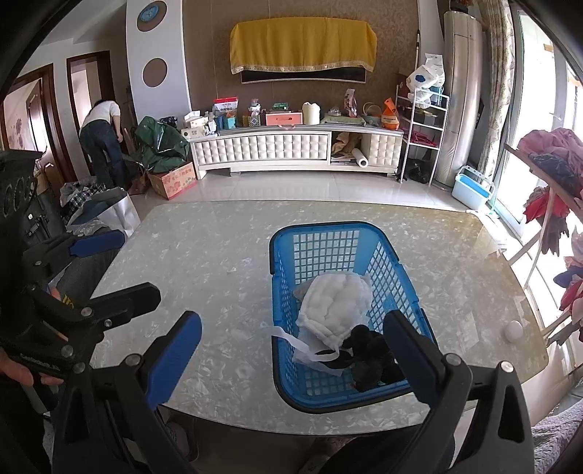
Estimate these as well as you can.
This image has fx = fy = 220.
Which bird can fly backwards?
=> A hummingbird
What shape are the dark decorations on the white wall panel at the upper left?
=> Round
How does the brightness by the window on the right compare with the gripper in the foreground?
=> The window area is very bright, while the black gripper parts in the foreground look dark.
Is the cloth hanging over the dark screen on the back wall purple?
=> No, the cloth hanging over the screen is yellow.
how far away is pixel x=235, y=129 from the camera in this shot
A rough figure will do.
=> It's roughly 147 cm from the lens.
